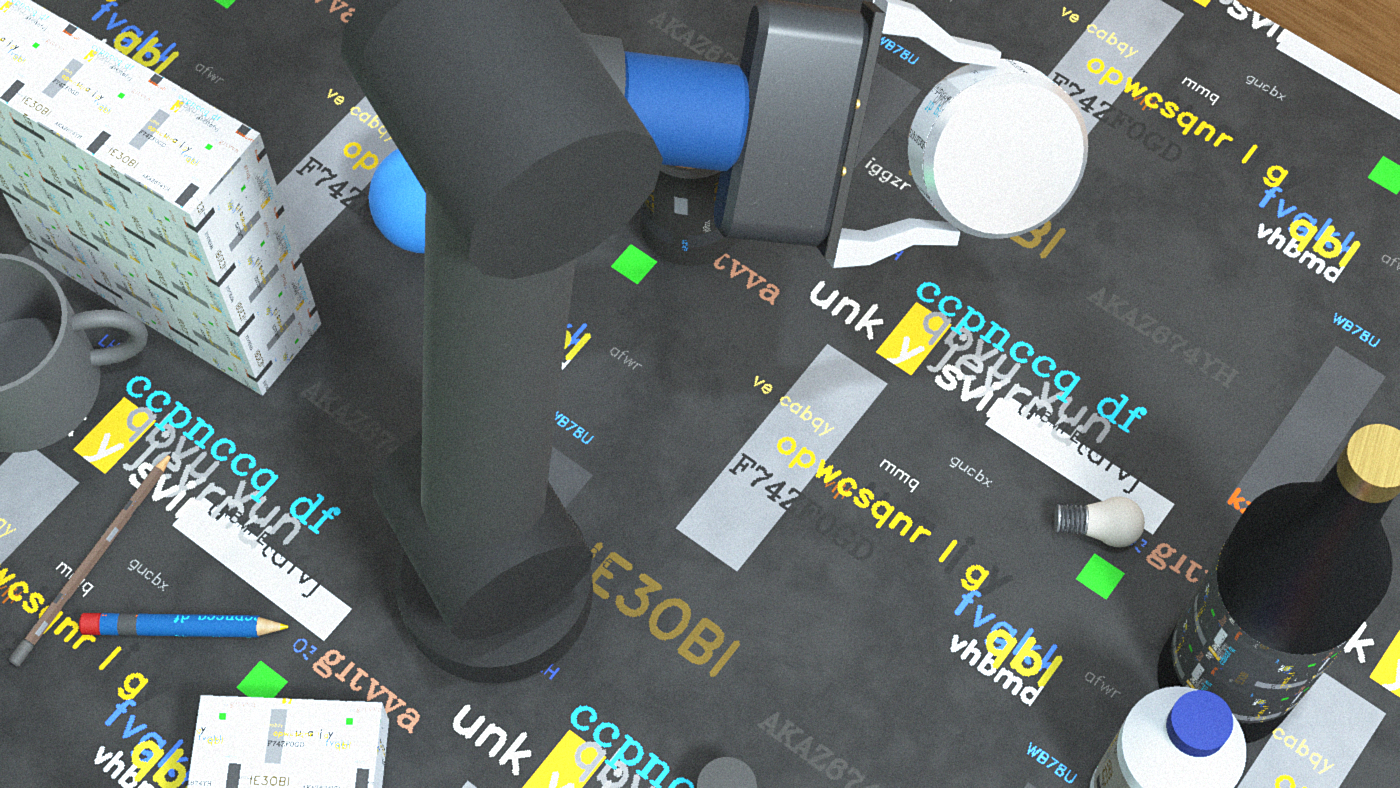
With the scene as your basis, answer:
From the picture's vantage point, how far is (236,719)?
1156 millimetres

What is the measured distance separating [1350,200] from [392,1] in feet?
2.140

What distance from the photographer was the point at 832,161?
104.6 cm

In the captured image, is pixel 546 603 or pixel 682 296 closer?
pixel 546 603

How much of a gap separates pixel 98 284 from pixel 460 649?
0.327 m

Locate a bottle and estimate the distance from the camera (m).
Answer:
(1290, 587), 1.009 m

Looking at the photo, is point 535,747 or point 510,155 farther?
point 535,747

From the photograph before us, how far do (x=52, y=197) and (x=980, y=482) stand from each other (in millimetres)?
549

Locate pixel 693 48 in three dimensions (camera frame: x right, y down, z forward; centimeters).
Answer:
(-0.4, -22.2, 138.7)

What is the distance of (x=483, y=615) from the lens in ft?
3.642

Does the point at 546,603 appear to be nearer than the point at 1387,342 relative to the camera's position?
Yes

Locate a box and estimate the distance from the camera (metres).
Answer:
[149,197], 1.103 metres

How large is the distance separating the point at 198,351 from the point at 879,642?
0.435 metres

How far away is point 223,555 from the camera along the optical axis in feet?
4.042

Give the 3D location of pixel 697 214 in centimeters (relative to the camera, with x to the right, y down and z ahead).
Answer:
(-0.1, -10.4, 125.6)

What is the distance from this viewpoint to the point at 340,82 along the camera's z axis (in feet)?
4.507

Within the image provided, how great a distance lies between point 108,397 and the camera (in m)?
1.275

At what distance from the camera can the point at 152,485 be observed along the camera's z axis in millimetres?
1246

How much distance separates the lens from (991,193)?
3.497 ft
